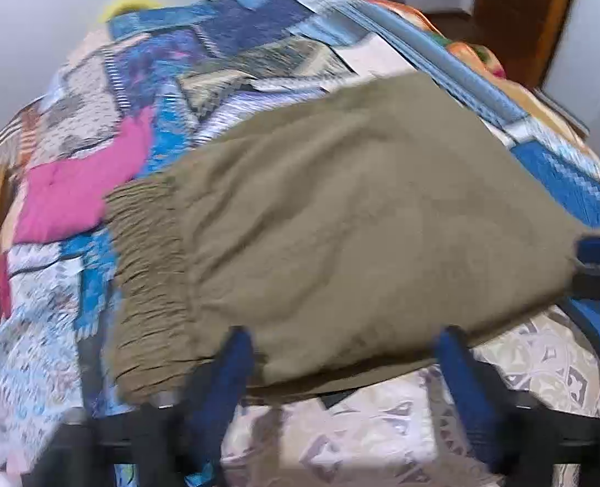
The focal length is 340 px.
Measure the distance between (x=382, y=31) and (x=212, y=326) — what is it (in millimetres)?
539

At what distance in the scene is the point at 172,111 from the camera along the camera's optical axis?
38.8 centimetres

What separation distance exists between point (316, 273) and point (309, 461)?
8.9 centimetres

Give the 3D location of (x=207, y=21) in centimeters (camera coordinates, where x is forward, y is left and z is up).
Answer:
(60.8, 21.9, 48.1)

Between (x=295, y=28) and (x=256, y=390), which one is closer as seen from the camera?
(x=256, y=390)

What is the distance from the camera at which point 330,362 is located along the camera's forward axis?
139 millimetres

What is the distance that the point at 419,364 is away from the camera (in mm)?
141

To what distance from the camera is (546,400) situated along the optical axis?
11.7 centimetres

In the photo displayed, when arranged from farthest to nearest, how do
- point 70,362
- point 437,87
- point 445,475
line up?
point 437,87
point 70,362
point 445,475

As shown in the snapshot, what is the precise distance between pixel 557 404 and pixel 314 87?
402mm

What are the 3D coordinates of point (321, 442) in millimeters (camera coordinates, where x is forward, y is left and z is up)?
(130, -7, -87)

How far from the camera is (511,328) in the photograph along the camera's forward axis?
14.7 centimetres

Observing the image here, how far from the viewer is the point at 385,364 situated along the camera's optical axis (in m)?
0.144

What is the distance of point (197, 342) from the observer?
0.515 feet

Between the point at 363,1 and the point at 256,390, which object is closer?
the point at 256,390

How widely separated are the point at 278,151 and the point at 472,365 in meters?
0.176

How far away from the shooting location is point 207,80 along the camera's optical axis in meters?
0.388
